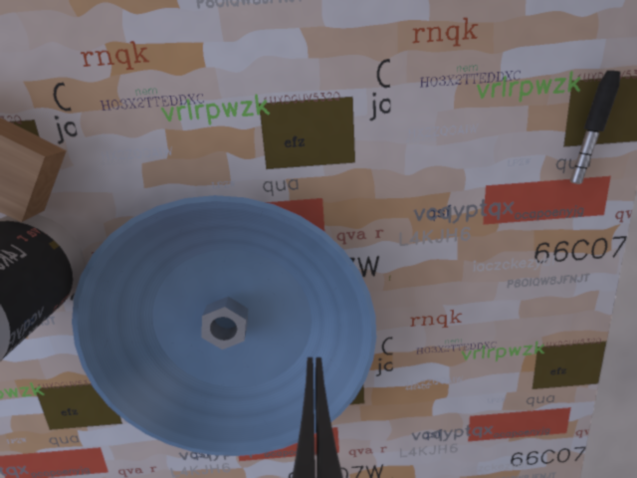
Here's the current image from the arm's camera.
Taken left-right from the claw, the plate at (x=166, y=302) is located 9 centimetres to the left.
Between the nut at (x=219, y=332) and the plug at (x=596, y=121), the closer to the fingers is the nut.
For the fingertips to be even with the plate at (x=166, y=302), the arm must advance 11 centimetres.
I need to move sideways to line up with the point at (x=207, y=60), and the move is 5 centimetres to the left.
Getting the fingertips onto the point at (x=2, y=67) requires moving 16 centimetres to the left, 10 centimetres up and 12 centimetres forward.
